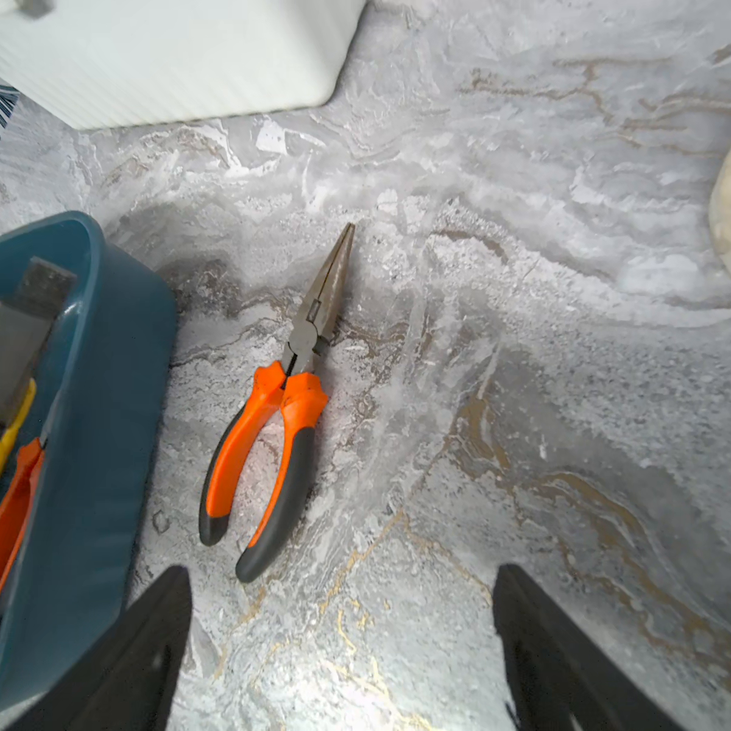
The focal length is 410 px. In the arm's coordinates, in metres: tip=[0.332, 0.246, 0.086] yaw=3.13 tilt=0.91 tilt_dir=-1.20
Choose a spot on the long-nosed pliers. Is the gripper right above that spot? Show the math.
Long-nosed pliers: pixel (286, 411)
Going straight down, the gripper lands at: (433, 563)
Gap right in the image ≈ -0.059 m
Gap up in the image ≈ 0.057 m
Image right, in the arm's axes = (cos(yaw), sin(yaw)) = (cos(3.13), sin(3.13)) = (-1.000, 0.012)
Image up, in the arm's axes = (-sin(yaw), cos(yaw)) = (-0.012, -1.000)
Move = gap right × image right + gap up × image up = -0.059 × (-1.000, 0.012) + 0.057 × (-0.012, -1.000) = (0.058, -0.058) m
Target = tip + move = (0.332, 0.246) + (0.058, -0.058) = (0.390, 0.188) m
Length of the move = √(0.058² + (-0.058)²) = 0.082 m
Lined up (within 0.02 m)? 0.082 ≥ 0.02, so no
